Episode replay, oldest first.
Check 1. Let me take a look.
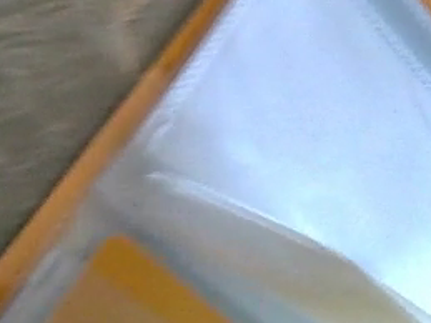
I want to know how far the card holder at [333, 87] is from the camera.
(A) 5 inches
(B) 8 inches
(A) 5 inches

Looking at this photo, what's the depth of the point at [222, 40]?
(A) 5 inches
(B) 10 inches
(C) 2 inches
(A) 5 inches

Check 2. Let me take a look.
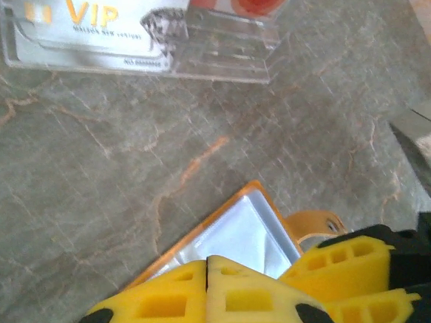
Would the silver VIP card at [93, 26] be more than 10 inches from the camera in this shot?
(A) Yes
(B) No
(B) No

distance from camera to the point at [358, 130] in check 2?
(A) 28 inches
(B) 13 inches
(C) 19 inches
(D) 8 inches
(B) 13 inches

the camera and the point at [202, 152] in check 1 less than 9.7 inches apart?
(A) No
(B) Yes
(B) Yes

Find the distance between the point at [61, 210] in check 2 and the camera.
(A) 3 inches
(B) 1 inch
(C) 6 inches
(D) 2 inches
(C) 6 inches

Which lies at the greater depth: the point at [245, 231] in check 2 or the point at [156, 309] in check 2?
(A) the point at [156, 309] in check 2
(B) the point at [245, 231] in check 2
(B) the point at [245, 231] in check 2

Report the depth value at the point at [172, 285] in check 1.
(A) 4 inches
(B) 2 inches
(A) 4 inches

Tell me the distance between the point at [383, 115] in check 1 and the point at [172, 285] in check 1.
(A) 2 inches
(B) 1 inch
(A) 2 inches

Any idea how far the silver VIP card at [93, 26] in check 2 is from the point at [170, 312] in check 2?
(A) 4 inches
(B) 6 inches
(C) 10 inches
(B) 6 inches

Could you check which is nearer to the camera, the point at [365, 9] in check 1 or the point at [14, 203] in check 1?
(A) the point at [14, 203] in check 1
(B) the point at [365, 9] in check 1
(A) the point at [14, 203] in check 1

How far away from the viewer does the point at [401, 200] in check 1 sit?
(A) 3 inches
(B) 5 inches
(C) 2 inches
(B) 5 inches

